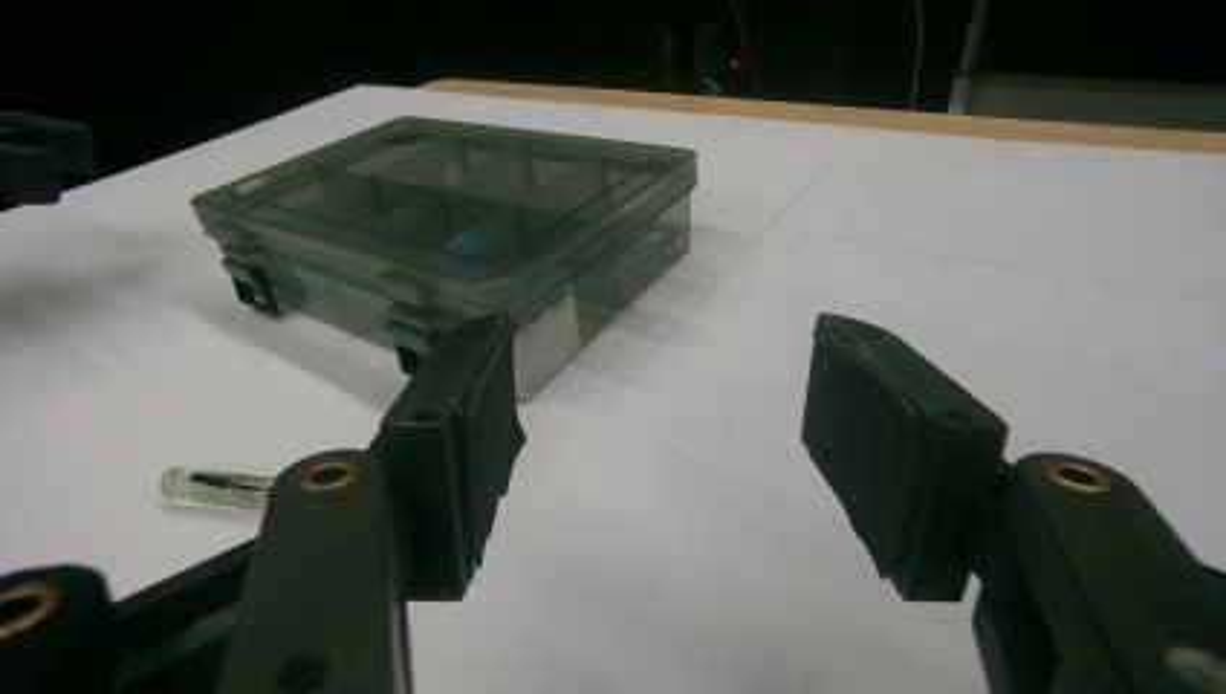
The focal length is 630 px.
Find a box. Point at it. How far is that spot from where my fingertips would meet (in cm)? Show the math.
Where the fingertips would meet: at (661, 383), depth ≈ 11.2 cm
Box: at (432, 224), depth ≈ 28.5 cm
Forward = object depth − fingertip depth = 28.5 − 11.2 = 17.3 cm
Right of the fingertips ≈ -9.0 cm
Down from the fingertips ≈ -6.2 cm
Distance = √(forward² + right² + down²) = √(17.3² + (-9.0)² + (-6.2)²) = 20.5 cm
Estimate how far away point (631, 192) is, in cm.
25.7
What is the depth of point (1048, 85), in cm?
131.1
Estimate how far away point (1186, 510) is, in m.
0.165
